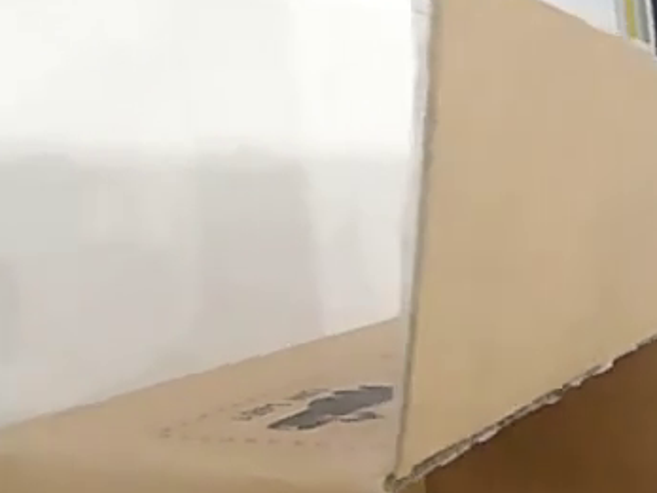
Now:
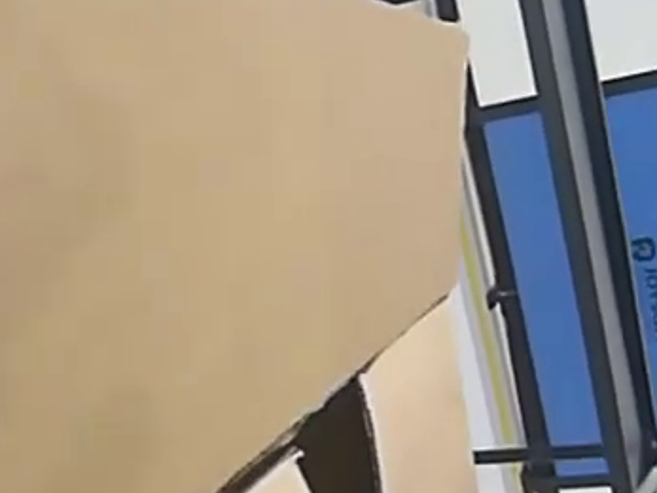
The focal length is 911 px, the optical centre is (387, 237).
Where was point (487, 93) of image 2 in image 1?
out of view
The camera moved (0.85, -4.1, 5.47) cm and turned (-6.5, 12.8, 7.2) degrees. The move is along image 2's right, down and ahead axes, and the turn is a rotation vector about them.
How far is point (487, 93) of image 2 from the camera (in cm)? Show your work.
In image 1: out of view, so can't triangulate
Depth ≈ 307.2 cm
